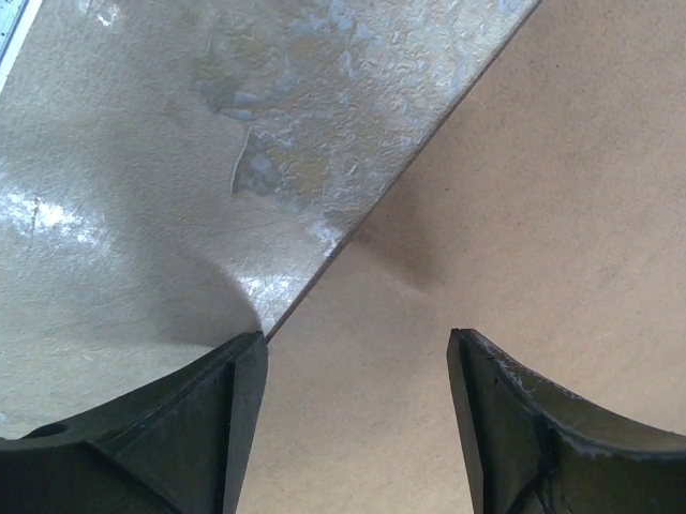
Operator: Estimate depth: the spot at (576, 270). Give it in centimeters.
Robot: Around 17.9 centimeters.
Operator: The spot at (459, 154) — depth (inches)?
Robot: The spot at (459, 154) sits about 5.5 inches away.
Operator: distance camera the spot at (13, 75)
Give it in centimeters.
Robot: Depth: 10.4 centimeters.
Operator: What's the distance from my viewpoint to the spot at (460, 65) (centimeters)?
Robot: Somewhere near 12.8 centimeters.
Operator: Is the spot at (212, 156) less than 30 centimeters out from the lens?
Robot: yes
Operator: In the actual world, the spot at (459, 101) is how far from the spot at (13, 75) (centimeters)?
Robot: It's about 10.8 centimeters.
